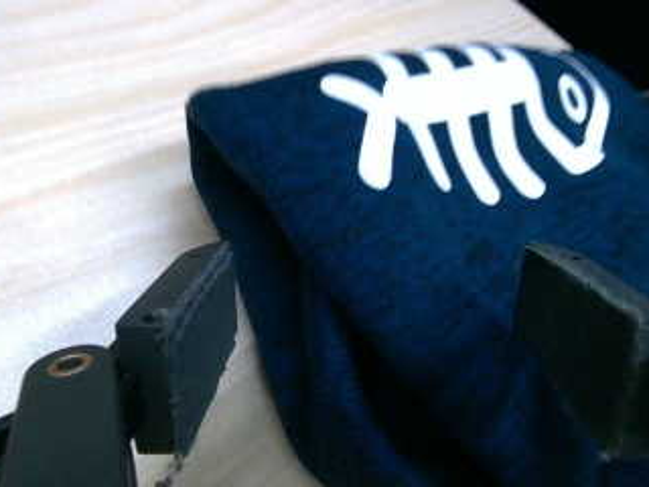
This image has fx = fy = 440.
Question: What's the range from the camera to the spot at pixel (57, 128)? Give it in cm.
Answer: 14.8 centimetres.

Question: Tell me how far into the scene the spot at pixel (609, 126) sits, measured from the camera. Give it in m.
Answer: 0.183 metres.

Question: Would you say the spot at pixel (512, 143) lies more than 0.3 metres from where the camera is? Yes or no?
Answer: No.

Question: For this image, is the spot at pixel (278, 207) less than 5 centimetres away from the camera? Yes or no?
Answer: No.

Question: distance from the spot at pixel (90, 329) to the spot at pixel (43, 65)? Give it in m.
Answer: 0.104 metres.

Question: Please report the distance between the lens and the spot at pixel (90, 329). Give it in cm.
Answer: 11.7 centimetres.

